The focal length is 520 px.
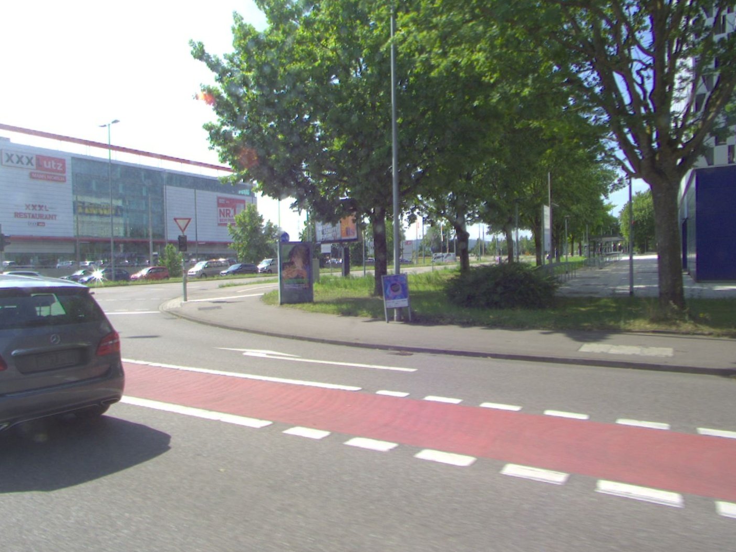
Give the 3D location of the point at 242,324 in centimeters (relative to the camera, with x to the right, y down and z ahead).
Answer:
(-360, 135, 1462)

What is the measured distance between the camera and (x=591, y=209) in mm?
54392

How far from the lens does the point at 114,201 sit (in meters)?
39.1

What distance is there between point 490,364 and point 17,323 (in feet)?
23.4

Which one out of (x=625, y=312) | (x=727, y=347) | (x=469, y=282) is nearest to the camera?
(x=727, y=347)

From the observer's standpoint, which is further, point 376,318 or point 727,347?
point 376,318

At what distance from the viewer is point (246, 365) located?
29.3ft

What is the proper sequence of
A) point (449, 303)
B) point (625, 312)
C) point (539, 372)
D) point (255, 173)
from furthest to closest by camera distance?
1. point (255, 173)
2. point (449, 303)
3. point (625, 312)
4. point (539, 372)

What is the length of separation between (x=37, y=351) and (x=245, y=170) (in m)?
17.5

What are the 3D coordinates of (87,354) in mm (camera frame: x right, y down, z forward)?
(-2601, 699, 4635)

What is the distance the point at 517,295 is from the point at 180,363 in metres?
10.3

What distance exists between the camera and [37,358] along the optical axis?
4.16 metres

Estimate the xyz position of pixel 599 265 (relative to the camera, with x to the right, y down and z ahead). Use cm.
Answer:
(1887, -84, 4354)

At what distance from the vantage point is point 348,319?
49.8 ft

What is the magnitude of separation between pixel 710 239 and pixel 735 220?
116cm

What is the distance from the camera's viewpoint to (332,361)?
30.9ft

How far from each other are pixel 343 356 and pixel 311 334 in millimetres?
2688

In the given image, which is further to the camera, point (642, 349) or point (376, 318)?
point (376, 318)

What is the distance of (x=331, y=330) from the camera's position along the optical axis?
524 inches

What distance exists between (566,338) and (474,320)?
2.74m

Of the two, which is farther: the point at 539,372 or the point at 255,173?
the point at 255,173

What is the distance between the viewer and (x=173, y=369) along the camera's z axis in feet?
27.7

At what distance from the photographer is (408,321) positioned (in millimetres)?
14459
